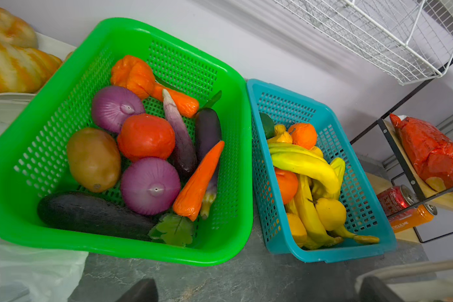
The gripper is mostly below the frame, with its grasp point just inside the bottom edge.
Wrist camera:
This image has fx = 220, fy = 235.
Prompt: Which way, and how far, should the hand shift sideways to be centered on the white plastic bag at (6,285)?
1. right: 19.8 centimetres
2. left: 19.8 centimetres
Response: 2. left: 19.8 centimetres

Prompt: How far does the hand have to reach forward to get level with the white plastic bag at (6,285)?
1. 4.0 centimetres
2. 1.9 centimetres
3. 2.8 centimetres
4. 5.9 centimetres
Response: 4. 5.9 centimetres

Prompt: Find: distance between gripper tips and the green basket at (21,170).
1. 52.2 centimetres
2. 103.6 centimetres
3. 26.3 centimetres
Response: 3. 26.3 centimetres

